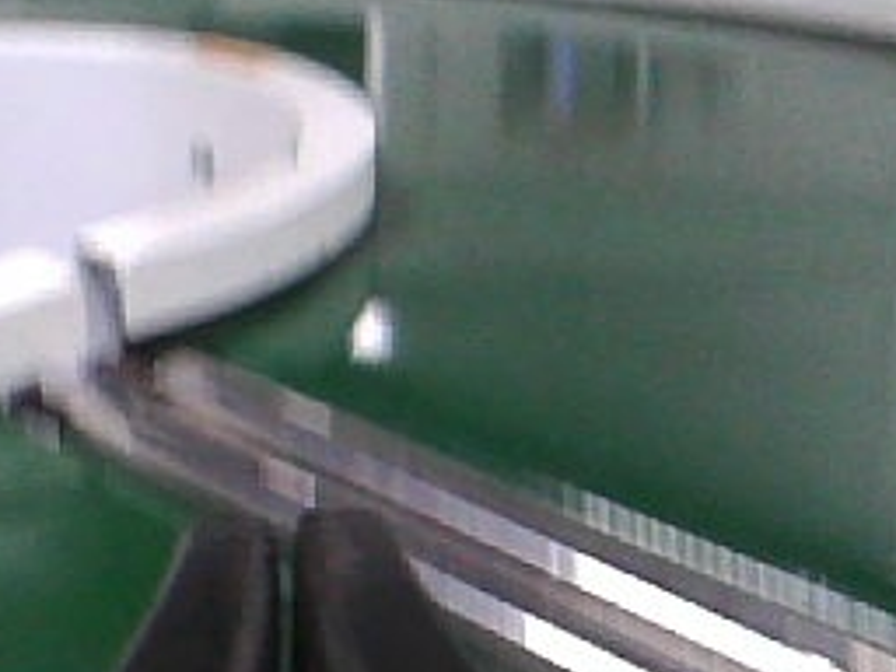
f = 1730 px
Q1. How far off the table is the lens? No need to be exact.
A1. 27 centimetres

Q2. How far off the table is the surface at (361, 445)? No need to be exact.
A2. 0 centimetres

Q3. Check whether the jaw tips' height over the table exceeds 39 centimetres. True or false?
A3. false

